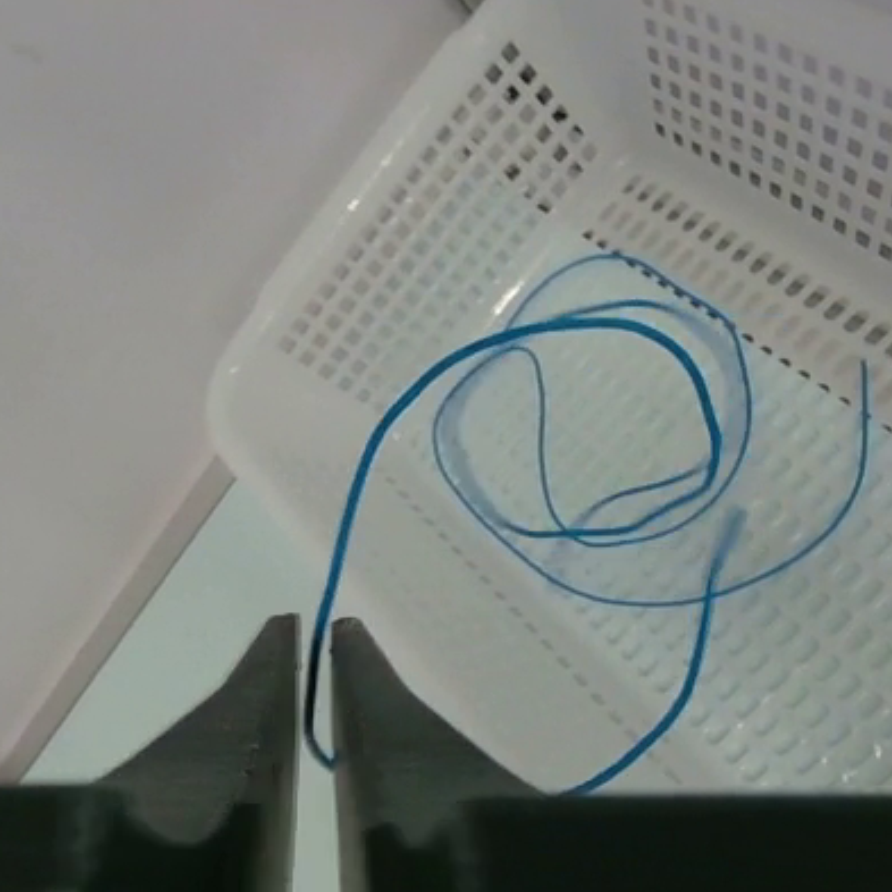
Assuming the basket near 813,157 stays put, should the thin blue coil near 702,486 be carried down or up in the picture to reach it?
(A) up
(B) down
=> A
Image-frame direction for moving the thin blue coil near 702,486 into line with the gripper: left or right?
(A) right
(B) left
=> B
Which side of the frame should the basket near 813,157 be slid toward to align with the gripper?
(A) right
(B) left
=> B
